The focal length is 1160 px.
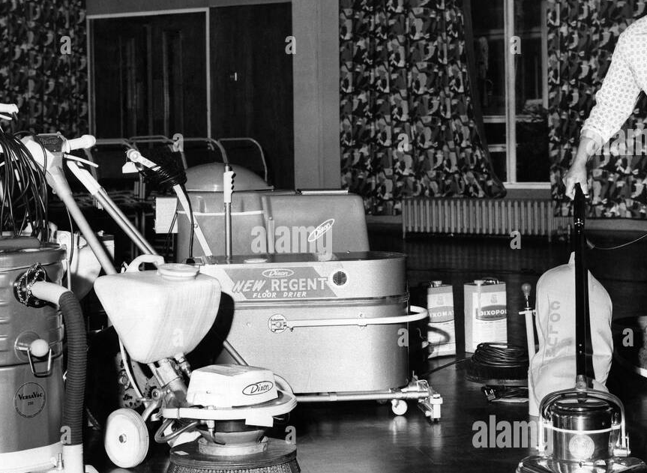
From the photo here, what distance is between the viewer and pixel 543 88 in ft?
38.6

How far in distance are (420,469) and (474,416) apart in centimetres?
77

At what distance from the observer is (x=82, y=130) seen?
12925mm

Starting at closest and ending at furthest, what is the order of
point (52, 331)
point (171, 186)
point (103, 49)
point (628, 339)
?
point (52, 331)
point (171, 186)
point (628, 339)
point (103, 49)

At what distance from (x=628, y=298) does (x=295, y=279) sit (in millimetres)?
3233

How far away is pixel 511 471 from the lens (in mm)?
3327

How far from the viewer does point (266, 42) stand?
12.2m

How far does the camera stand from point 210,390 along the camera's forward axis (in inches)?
124

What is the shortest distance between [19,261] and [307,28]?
9.08m

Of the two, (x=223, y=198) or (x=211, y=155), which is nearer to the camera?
(x=223, y=198)

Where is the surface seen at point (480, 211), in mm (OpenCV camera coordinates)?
(1503, -242, 11162)

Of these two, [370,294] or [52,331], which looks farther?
[370,294]

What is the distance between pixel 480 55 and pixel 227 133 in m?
2.75

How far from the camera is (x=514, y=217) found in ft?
36.2

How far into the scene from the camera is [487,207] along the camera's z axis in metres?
11.1

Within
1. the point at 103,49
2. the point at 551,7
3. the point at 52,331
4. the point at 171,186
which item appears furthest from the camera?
the point at 103,49

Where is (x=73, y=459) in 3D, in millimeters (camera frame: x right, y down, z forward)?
(-602, 538, 2770)

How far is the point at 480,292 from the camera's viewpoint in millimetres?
5262

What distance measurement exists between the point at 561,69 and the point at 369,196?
89.6 inches

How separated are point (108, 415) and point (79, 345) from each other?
1284 millimetres

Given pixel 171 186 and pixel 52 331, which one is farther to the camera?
pixel 171 186

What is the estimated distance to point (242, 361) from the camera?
3.72 metres

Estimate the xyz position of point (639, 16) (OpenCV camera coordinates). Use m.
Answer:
(2.76, -1.92, 10.31)
